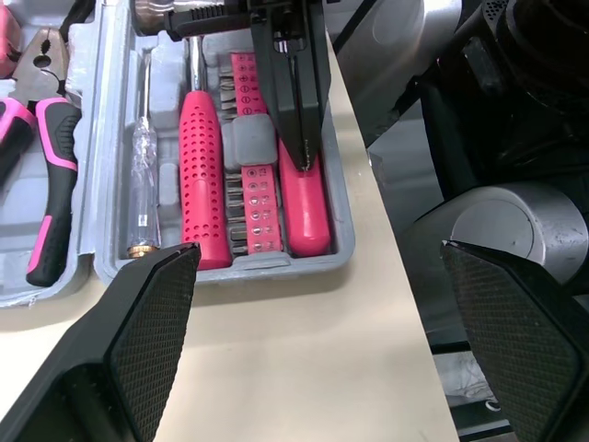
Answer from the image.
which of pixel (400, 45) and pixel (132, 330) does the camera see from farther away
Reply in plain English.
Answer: Depth comparison of pixel (400, 45) and pixel (132, 330): the farther is pixel (400, 45).
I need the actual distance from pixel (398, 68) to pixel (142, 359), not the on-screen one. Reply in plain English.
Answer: Between pixel (398, 68) and pixel (142, 359), the distance is 0.375 metres.
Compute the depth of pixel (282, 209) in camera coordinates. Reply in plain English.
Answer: Pixel (282, 209) lies at roughly 0.182 metres from the camera.
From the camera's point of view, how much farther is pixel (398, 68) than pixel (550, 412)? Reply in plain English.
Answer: With pixel (550, 412) set to zero depth, pixel (398, 68) sits at 0.304 metres.
